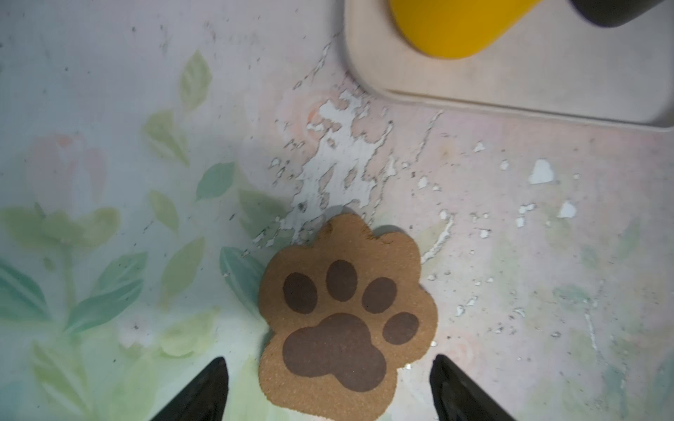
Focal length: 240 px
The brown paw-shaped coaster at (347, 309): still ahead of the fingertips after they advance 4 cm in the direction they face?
Yes
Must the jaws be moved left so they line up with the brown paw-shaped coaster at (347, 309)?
No
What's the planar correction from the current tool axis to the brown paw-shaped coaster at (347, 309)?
1.4 cm right, 2.1 cm down
